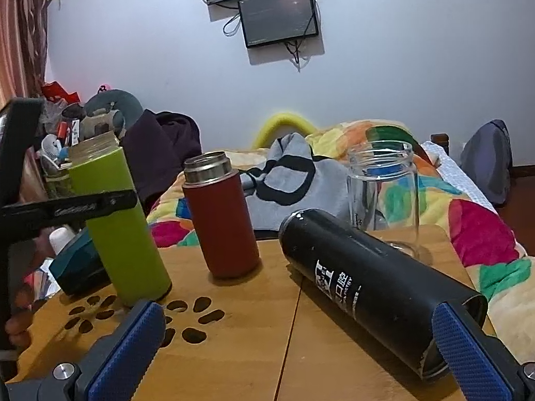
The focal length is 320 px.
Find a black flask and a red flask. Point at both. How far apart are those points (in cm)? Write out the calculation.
Black flask: at (381, 289), depth ≈ 19.3 cm
Red flask: at (222, 218), depth ≈ 31.1 cm
Difference across the image ≈ 13.3 cm
Depth difference = 31.1 - 19.3 = 11.8 cm
Total distance = √(difference across the image² + depth difference²) = √(13.3² + 11.8²) = 17.8 cm
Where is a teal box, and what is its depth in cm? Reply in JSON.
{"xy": [76, 257], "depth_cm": 33.4}
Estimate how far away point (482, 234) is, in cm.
47.4
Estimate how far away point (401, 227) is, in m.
0.282
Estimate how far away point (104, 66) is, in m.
1.704
